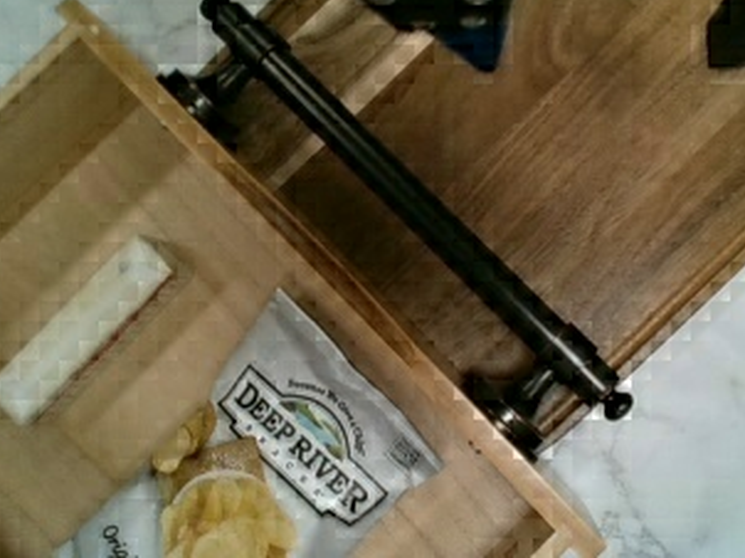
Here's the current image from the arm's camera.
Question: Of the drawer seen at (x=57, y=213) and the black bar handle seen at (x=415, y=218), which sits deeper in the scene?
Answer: The drawer is further.

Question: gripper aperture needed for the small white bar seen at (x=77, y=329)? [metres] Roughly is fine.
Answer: Maybe 0.03 m.

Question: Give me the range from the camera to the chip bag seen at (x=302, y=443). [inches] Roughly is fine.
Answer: That's 15 in.

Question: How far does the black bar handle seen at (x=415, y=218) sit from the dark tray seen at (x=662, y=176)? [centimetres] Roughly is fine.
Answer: Looks like 16 cm.

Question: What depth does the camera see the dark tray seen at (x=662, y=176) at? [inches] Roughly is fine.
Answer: I'd estimate 17 in.

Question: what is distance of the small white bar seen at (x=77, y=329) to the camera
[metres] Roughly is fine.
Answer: It's about 0.40 m away.

